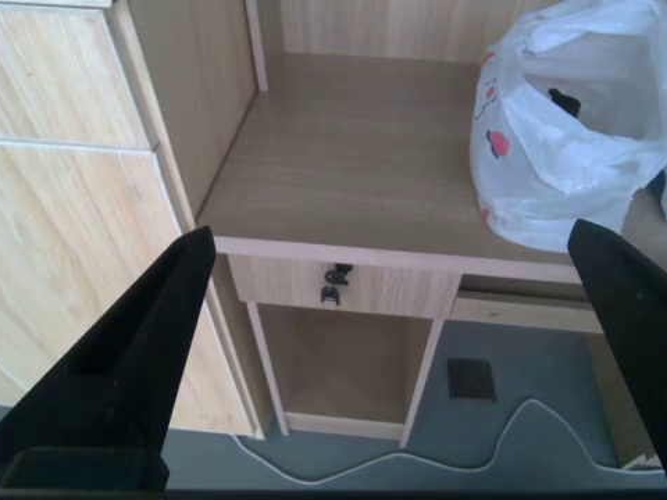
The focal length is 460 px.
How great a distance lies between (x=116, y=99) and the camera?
41.5 cm

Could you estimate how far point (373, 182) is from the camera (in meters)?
0.591

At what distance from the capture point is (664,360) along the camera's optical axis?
0.089 metres

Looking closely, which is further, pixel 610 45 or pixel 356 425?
pixel 356 425

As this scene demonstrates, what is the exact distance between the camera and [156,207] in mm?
506

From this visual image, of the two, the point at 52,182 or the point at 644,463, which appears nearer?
the point at 52,182

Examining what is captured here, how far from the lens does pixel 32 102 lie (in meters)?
0.428

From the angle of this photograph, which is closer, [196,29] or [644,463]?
[196,29]

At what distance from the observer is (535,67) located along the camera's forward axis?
62.4 centimetres

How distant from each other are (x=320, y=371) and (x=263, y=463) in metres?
0.237

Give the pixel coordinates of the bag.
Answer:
(585, 132)

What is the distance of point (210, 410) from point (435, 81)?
0.729 meters

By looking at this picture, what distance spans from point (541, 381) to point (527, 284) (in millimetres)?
680

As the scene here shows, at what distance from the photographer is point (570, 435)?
3.418 feet

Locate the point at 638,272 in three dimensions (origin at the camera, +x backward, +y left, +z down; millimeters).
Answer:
(-100, -69, 5)

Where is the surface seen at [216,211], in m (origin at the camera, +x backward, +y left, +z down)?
(-0.556, 0.140, -0.046)

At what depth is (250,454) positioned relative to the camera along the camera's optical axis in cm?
101.4

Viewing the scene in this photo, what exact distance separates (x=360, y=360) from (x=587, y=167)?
72.9 centimetres
